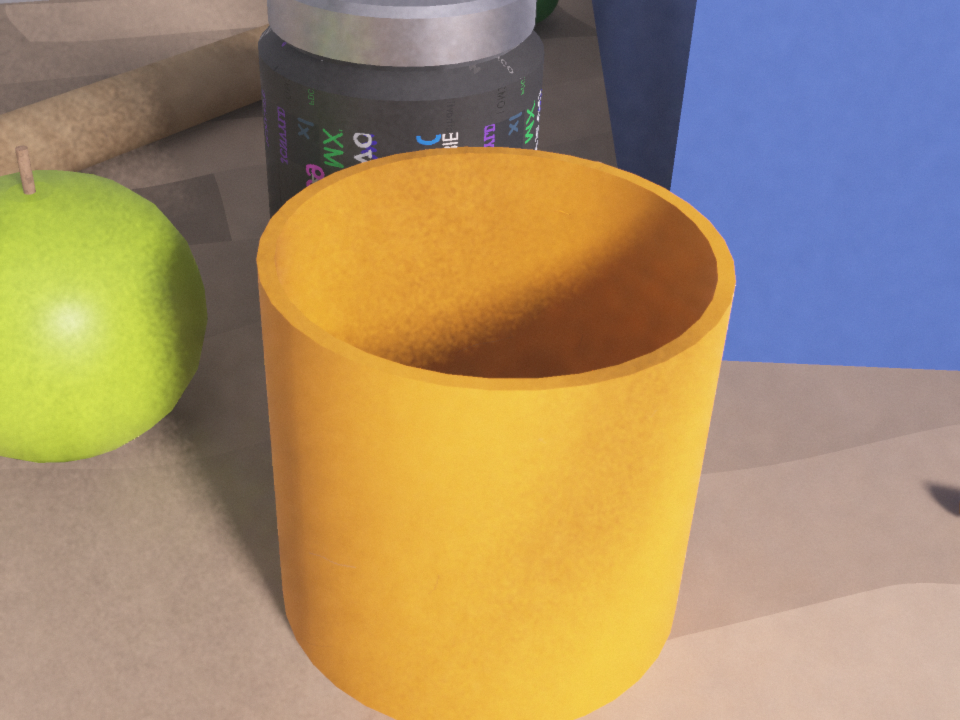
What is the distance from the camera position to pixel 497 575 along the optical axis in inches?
7.99

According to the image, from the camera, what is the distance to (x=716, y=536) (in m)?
0.273

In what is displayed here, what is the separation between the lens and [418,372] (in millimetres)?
184

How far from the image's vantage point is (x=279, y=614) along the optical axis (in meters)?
0.249

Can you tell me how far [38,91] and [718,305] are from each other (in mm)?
339

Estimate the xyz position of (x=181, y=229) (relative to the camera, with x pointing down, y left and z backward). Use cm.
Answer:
(-4.0, 9.2, -37.6)

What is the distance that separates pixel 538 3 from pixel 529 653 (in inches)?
14.22

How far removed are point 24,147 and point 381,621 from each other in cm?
12.6

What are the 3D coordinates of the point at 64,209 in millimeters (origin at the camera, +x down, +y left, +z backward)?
(-32, 87, -257)

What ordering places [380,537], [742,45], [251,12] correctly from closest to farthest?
[380,537] → [742,45] → [251,12]

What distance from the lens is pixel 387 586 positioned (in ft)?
0.687

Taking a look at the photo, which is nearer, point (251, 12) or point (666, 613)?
point (666, 613)

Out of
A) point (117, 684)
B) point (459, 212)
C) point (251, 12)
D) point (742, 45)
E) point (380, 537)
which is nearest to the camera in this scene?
point (380, 537)

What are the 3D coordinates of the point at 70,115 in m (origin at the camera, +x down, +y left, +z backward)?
(-0.077, 0.130, -0.387)

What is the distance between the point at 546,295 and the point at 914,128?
10.1 centimetres

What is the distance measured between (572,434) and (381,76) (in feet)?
0.402

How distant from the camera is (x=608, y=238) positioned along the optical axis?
248 mm

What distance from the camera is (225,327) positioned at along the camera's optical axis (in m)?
0.333

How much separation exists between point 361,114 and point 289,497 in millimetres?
100

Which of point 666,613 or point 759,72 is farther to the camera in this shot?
point 759,72

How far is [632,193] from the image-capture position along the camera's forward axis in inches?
9.41

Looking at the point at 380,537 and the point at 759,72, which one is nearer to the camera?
the point at 380,537

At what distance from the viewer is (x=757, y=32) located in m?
0.277
